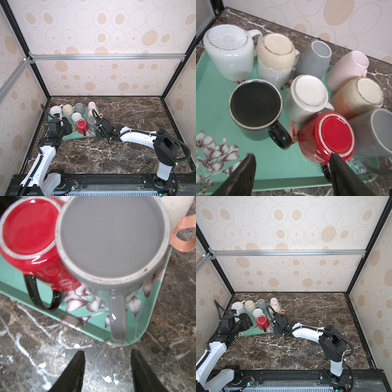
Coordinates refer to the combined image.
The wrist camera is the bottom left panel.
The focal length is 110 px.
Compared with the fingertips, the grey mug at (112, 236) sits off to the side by 0.4 cm right.
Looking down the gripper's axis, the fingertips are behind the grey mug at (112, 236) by 1.8 cm.
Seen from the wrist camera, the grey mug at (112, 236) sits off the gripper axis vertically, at 8.6 cm up.
